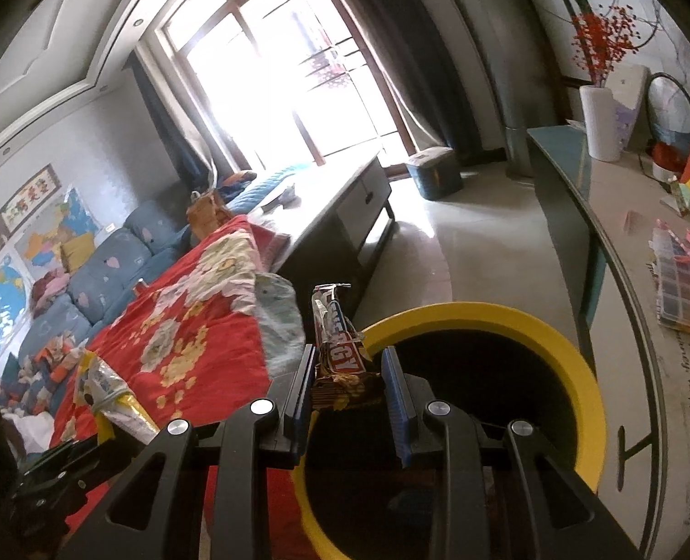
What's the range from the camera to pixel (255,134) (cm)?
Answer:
~235.0 cm
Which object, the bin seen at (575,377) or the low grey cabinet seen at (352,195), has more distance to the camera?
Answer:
the low grey cabinet
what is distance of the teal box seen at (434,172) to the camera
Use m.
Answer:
~1.440 m
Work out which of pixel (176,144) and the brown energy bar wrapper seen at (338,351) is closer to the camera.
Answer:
the brown energy bar wrapper seen at (338,351)
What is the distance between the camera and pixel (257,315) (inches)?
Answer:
~13.4 in
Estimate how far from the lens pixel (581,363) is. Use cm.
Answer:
~15.0 cm
